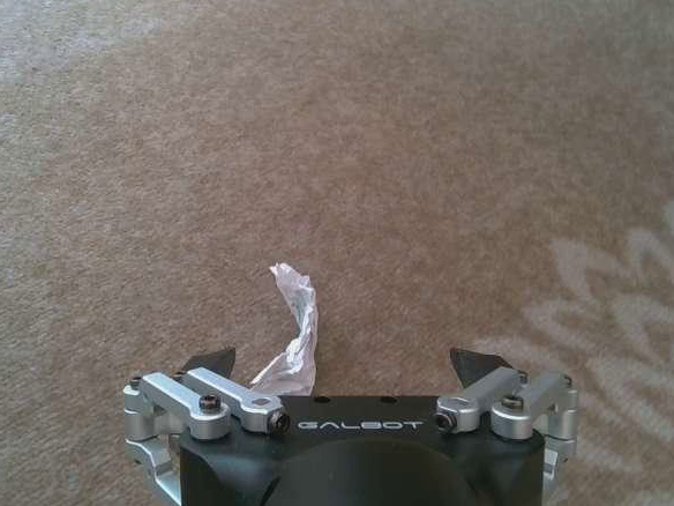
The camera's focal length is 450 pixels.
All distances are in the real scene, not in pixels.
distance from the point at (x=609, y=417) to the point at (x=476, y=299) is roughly 0.082 m
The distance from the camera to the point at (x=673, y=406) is 0.223 m.
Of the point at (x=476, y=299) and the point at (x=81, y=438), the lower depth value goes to the point at (x=81, y=438).
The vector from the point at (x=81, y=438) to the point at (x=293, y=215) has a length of 0.158 m.
